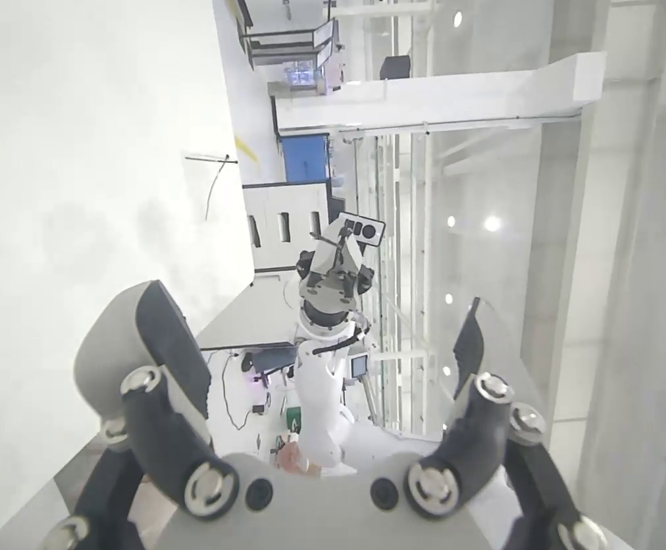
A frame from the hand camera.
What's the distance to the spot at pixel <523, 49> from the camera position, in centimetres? Roughly 326.3 centimetres
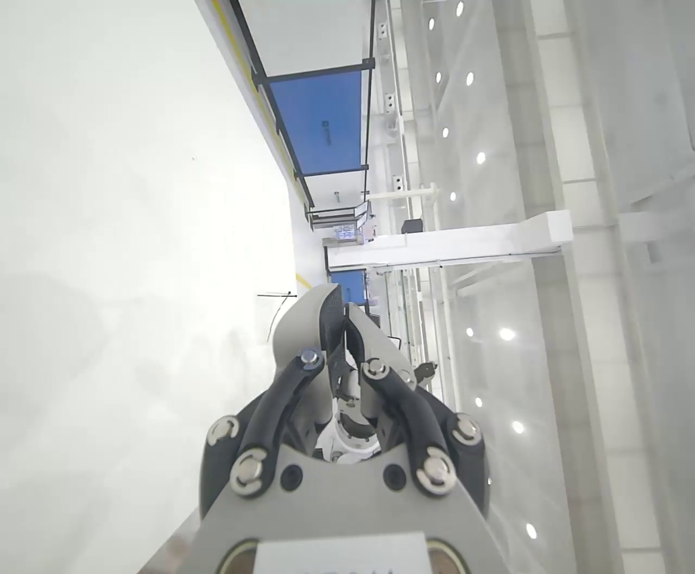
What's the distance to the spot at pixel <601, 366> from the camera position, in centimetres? Roughly 240.9 centimetres
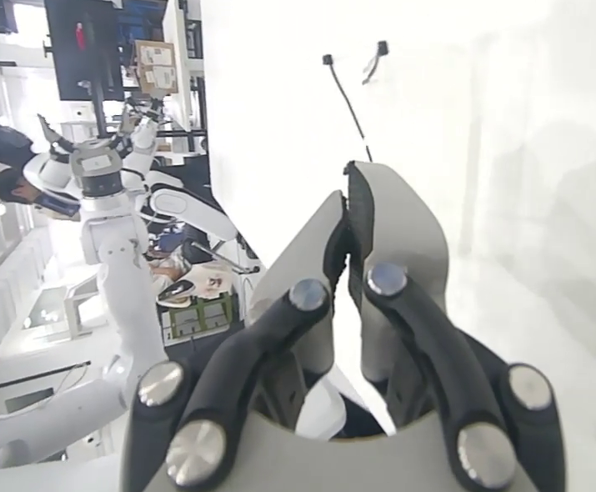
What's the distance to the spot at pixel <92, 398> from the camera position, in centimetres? Roughly 76.5 centimetres
